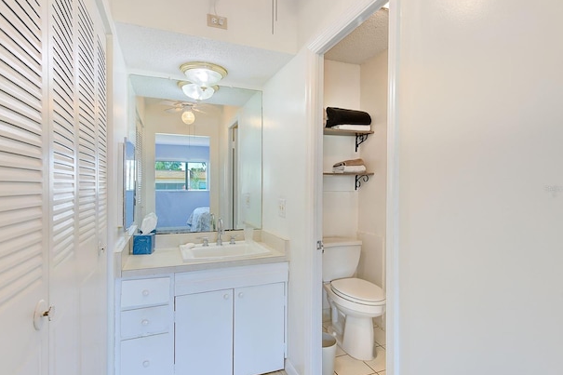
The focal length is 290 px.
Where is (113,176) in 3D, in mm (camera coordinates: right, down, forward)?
(-894, -59, 1529)

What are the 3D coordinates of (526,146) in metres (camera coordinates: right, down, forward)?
(0.59, -0.10, 0.70)

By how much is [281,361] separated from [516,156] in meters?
1.91

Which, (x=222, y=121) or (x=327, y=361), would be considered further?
(x=222, y=121)

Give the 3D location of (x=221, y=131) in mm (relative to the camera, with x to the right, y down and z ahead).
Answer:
(-523, -482, 2493)

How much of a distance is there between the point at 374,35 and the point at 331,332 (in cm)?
247

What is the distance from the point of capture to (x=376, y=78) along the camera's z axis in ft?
8.55

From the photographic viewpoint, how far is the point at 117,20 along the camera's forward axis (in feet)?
4.84

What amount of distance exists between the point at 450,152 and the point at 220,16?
1.49 meters

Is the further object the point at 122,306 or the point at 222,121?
the point at 222,121

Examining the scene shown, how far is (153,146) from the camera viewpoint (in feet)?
7.51

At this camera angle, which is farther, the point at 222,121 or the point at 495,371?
the point at 222,121

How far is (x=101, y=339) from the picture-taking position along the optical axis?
1381mm

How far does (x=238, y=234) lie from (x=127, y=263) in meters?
0.92

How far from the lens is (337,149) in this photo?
273 cm

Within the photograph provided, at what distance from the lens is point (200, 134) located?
242cm

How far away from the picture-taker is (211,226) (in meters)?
2.43

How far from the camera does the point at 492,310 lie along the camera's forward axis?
0.77 metres

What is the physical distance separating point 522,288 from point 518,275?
3 cm

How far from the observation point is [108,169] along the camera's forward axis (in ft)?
4.88

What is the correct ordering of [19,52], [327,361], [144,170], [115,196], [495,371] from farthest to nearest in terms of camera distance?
[144,170] > [327,361] > [115,196] > [495,371] > [19,52]

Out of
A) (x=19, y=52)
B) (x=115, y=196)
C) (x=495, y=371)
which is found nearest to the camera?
(x=19, y=52)

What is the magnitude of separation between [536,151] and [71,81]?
1.32 metres
